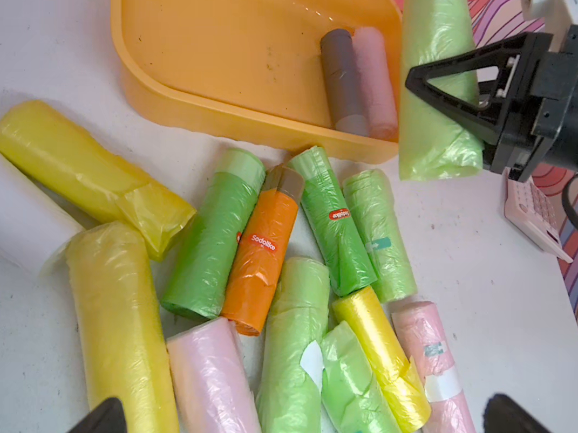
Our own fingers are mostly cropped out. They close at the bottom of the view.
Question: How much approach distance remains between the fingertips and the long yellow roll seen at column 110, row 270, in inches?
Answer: Around 5.5 inches to go.

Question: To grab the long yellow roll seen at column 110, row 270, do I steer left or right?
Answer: Looks like left.

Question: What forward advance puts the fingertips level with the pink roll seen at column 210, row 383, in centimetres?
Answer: Roughly 11.5 centimetres.

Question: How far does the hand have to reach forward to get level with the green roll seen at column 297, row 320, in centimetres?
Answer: Looks like 17.1 centimetres.

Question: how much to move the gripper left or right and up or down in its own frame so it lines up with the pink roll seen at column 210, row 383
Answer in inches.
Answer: The sideways and vertical offset from the gripper's axis to the pink roll seen at column 210, row 383 is 2.5 inches left and 5.0 inches down.

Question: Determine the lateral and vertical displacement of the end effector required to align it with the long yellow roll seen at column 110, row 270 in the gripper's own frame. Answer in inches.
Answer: Aligning the claw with the long yellow roll seen at column 110, row 270 in the gripper's own frame takes 5.0 inches left and 2.1 inches down.

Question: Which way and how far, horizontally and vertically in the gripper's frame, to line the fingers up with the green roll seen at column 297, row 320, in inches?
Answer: To line the gripper up with the green roll seen at column 297, row 320 in its own frame, it should move 0.1 inches left and 4.8 inches down.

